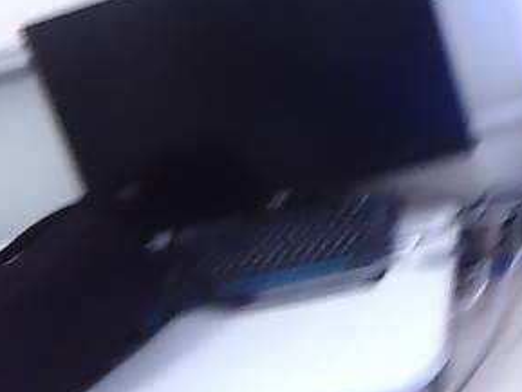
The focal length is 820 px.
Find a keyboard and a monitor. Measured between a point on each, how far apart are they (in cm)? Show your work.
Keyboard: at (307, 248), depth ~ 103.2 cm
Monitor: at (275, 67), depth ~ 104.0 cm
Difference in the image plane ~ 23.2 cm
Depth difference = 104.0 - 103.2 = 0.8 cm
Straight-line distance = sqrt(difference in the image plane**2 + depth difference**2) = sqrt(23.2**2 + 0.8**2) = 23.2 cm
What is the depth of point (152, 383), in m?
0.881
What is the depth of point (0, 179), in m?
1.284
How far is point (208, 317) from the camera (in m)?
1.013
